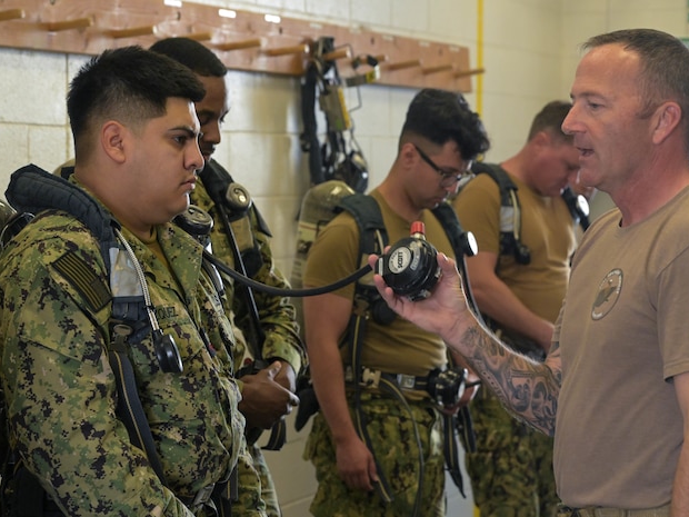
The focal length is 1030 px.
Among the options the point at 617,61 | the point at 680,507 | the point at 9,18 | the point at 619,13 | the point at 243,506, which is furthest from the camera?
the point at 619,13

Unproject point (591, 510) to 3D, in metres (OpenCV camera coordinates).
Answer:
(0.47, 0.48, 1.98)

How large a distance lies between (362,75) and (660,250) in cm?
266

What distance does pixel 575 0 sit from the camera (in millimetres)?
6230

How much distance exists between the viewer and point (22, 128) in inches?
123

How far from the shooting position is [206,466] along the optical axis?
2.01 m

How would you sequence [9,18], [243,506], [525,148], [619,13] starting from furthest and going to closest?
[619,13] > [525,148] > [9,18] > [243,506]

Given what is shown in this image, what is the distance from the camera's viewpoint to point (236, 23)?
3.87 meters

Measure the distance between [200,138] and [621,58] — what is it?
44.3 inches

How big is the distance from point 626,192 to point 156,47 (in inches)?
54.4

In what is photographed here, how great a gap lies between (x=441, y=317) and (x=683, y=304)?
0.56 meters

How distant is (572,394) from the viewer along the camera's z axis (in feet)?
6.63

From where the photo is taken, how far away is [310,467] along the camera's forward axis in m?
4.33

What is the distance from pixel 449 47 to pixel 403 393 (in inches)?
96.9

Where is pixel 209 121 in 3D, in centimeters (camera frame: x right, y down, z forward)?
(-35, -36, 269)

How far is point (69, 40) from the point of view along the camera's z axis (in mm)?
3214

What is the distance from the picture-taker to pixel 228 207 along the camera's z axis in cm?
278

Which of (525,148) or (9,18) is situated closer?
(9,18)

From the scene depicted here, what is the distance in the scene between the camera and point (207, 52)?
109 inches

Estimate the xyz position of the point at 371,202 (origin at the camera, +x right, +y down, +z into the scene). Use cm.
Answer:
(9, -17, 323)

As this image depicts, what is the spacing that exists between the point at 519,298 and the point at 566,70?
2776 millimetres

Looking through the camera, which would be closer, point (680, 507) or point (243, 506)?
point (680, 507)

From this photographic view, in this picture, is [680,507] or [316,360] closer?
[680,507]
